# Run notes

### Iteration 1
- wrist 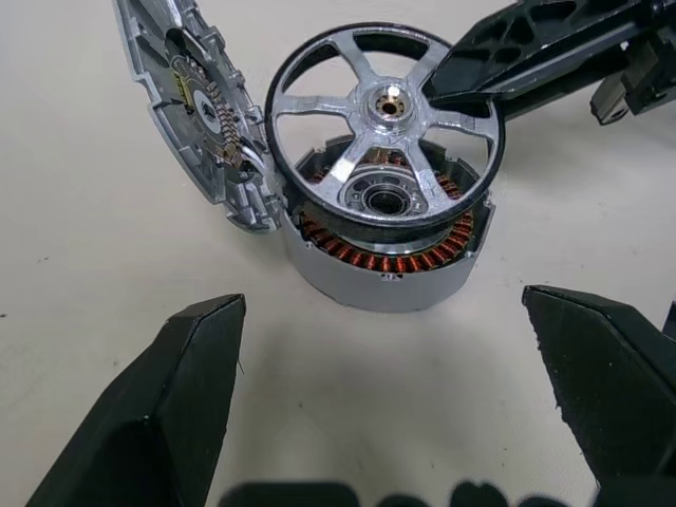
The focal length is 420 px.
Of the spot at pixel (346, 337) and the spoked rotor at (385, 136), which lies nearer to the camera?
the spoked rotor at (385, 136)
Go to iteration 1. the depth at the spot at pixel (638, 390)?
~66 mm

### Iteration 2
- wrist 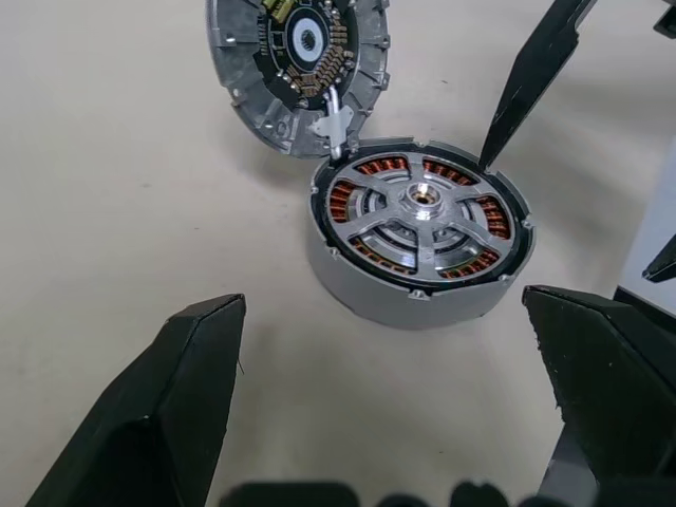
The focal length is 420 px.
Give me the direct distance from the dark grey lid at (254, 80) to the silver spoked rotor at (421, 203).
~83 mm
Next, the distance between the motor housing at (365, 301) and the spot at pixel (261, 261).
~48 mm

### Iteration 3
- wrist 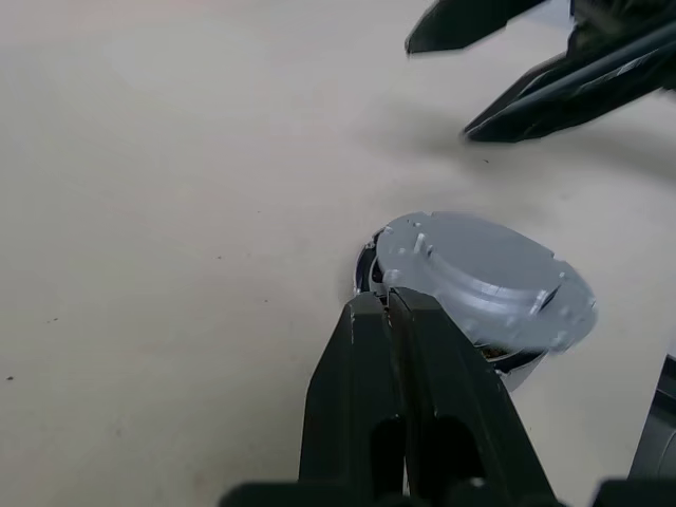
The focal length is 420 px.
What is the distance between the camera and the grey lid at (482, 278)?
~131 mm

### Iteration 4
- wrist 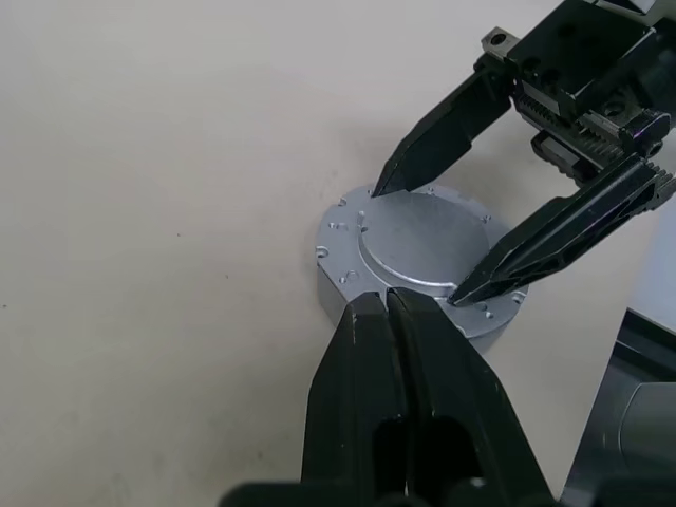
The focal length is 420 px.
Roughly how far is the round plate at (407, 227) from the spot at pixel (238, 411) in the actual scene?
~96 mm
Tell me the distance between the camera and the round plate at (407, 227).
~172 mm
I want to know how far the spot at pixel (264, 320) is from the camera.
~173 mm
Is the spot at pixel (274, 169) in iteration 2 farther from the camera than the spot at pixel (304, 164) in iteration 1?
yes

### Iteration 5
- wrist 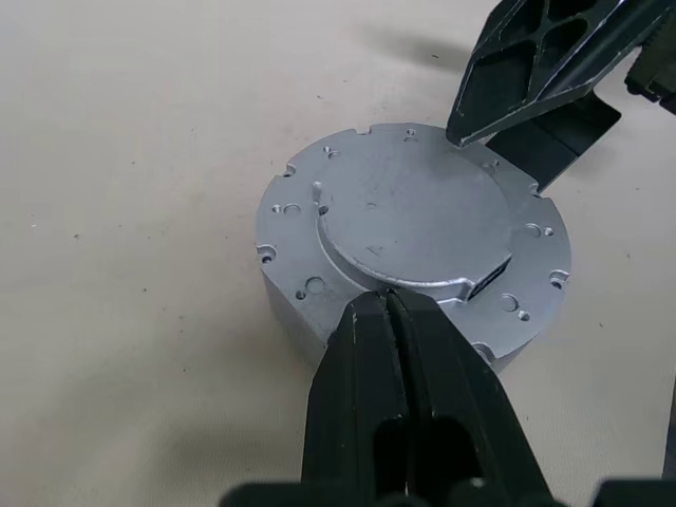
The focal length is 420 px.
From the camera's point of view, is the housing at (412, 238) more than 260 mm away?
no
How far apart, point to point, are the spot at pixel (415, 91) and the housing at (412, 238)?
~113 mm
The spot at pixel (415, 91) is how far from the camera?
~196 mm
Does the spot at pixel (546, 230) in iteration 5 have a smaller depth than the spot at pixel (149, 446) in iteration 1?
no
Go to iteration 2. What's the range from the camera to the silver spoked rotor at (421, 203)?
~173 mm
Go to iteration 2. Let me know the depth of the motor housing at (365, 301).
~157 mm
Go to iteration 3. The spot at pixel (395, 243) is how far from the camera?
~149 mm
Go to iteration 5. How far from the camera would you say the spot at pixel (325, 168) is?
~124 mm
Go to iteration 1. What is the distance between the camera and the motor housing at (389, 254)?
~145 mm
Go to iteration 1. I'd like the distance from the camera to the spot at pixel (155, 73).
~95 mm
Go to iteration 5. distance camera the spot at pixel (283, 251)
~109 mm
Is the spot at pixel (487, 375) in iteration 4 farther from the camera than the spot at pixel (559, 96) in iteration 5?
no
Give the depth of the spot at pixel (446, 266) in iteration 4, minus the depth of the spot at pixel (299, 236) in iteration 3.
-50 mm
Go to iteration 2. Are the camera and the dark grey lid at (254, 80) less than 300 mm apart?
yes
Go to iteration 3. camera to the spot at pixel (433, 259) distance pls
~139 mm
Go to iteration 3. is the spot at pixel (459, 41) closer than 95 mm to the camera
no
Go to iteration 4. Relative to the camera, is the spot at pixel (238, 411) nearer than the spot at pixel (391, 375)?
no
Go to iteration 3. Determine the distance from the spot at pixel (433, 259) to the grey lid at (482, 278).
~17 mm
